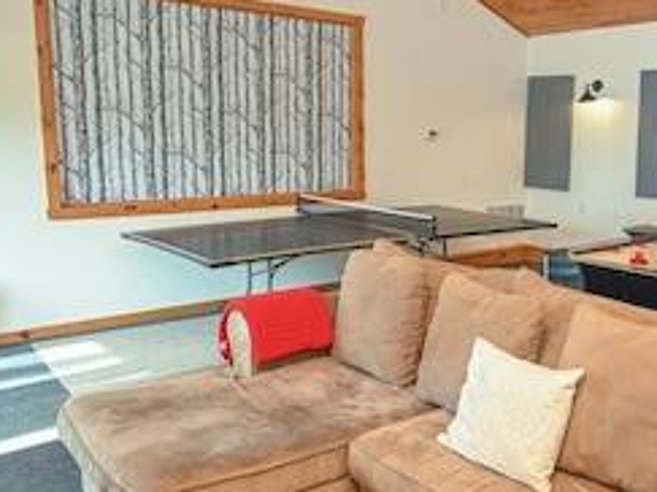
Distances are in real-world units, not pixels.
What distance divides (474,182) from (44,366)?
4.50 m

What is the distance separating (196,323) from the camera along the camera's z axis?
5.89 m

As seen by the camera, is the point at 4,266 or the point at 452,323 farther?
the point at 4,266

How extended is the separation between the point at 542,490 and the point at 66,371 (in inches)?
139

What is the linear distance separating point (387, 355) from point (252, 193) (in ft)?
11.6

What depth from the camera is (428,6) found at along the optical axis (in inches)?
273

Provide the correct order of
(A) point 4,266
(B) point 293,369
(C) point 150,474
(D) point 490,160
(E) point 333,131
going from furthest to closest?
1. (D) point 490,160
2. (E) point 333,131
3. (A) point 4,266
4. (B) point 293,369
5. (C) point 150,474

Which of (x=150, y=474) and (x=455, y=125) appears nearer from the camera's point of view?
(x=150, y=474)

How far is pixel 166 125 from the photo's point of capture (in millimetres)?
5855

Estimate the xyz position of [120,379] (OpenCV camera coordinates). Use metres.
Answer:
(-1.15, 0.78, 4.64)

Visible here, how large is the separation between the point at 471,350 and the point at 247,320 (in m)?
1.02

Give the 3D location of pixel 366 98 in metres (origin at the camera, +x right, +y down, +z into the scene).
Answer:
(0.41, -1.37, 6.74)

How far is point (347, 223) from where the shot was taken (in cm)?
566

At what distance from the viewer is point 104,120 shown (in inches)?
222

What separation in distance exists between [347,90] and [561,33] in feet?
8.62

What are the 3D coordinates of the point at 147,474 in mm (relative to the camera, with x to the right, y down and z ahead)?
(-496, 669, 2314)

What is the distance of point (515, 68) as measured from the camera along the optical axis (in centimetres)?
777

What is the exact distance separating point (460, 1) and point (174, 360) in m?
4.52

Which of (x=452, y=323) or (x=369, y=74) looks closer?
(x=452, y=323)

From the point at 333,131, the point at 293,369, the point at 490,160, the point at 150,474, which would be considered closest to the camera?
the point at 150,474

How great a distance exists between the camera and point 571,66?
7.39 m

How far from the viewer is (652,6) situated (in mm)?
6197

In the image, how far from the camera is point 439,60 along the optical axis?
7130mm
